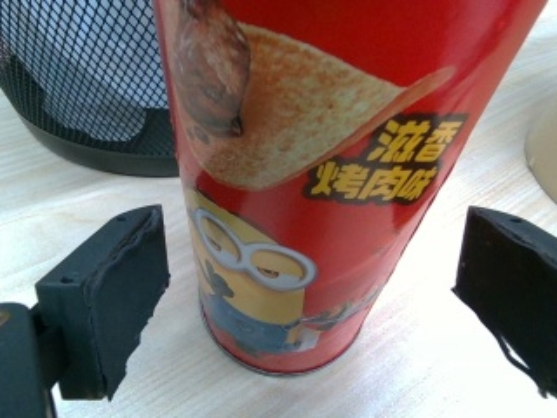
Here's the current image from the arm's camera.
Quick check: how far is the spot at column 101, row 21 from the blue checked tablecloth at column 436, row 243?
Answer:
I don't see any blue checked tablecloth in this image.
red chip can visible?
Answer:
yes
Along the viewing direction, how far away is the spot at column 33, row 222?
Answer:
About 172 mm from the camera.
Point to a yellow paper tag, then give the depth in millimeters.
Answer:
I don't see the yellow paper tag anywhere in the frame.
